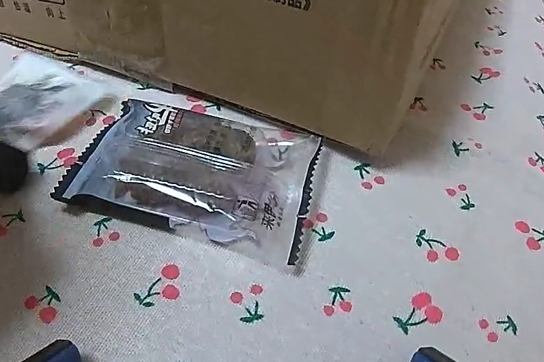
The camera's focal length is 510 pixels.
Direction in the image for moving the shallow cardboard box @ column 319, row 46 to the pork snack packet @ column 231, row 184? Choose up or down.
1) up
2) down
2
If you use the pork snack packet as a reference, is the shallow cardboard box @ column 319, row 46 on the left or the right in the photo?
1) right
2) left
1
